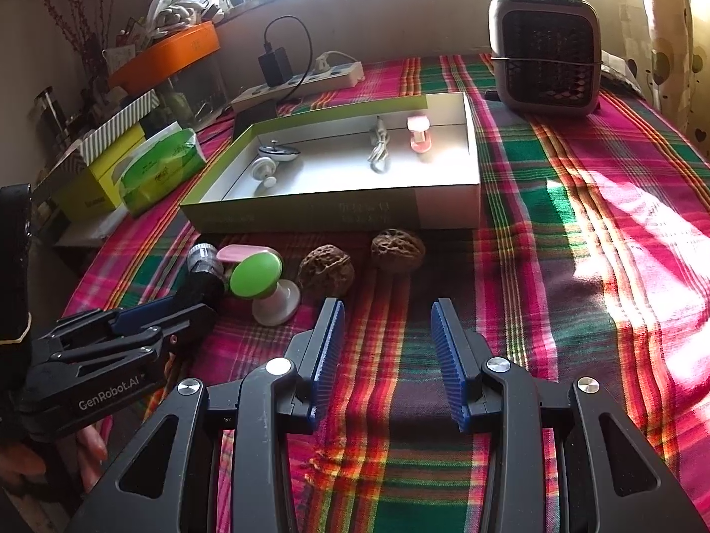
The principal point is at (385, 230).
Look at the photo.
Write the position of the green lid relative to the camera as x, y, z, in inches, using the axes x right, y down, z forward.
[-2.8, 1.1, 6.2]

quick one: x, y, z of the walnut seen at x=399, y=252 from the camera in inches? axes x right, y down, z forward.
[0.3, 0.5, 6.4]

